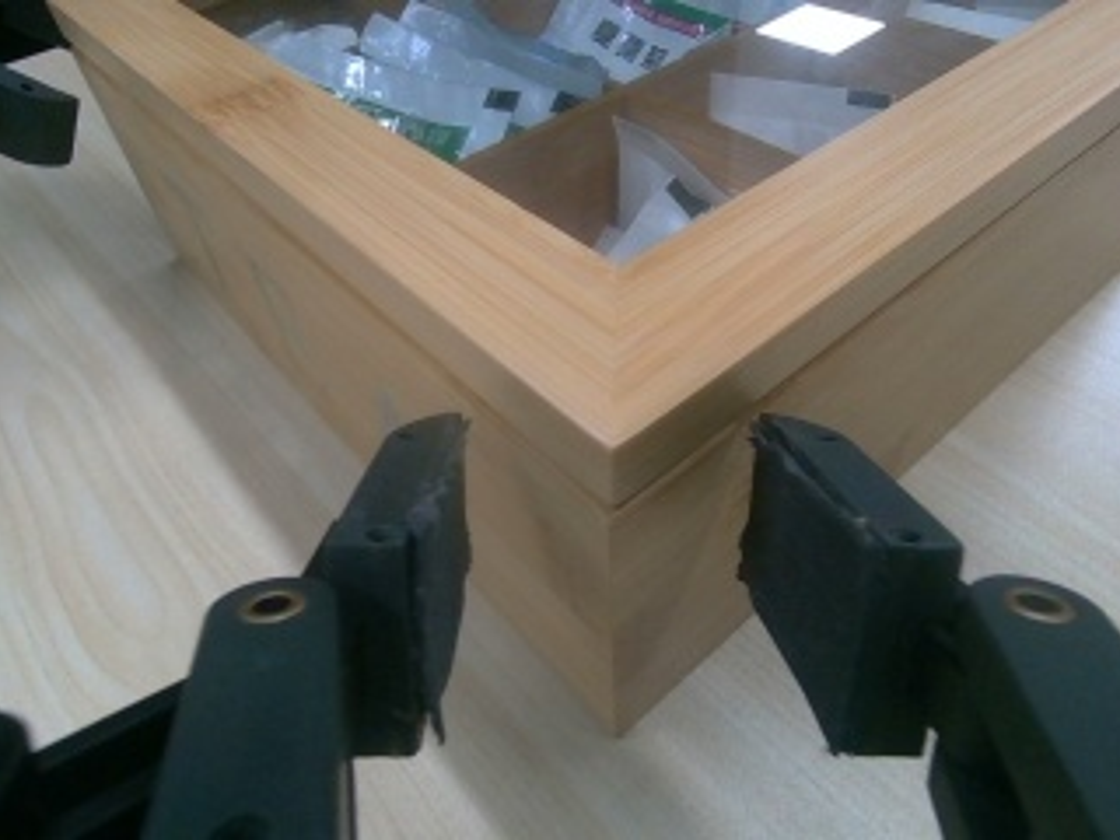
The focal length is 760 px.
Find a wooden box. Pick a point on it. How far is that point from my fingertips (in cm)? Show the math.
Where the fingertips would meet: at (601, 464), depth ≈ 11.2 cm
Wooden box: at (845, 306), depth ≈ 9.0 cm
Forward = object depth − fingertip depth = 9.0 − 11.2 = -2.2 cm
Right of the fingertips ≈ 2.7 cm
Down from the fingertips ≈ -2.0 cm
Total distance = √(forward² + right² + down²) = √((-2.2)² + 2.7² + (-2.0)²) = 4.0 cm
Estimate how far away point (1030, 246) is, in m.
0.142
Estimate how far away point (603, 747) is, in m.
0.147
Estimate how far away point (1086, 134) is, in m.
0.119
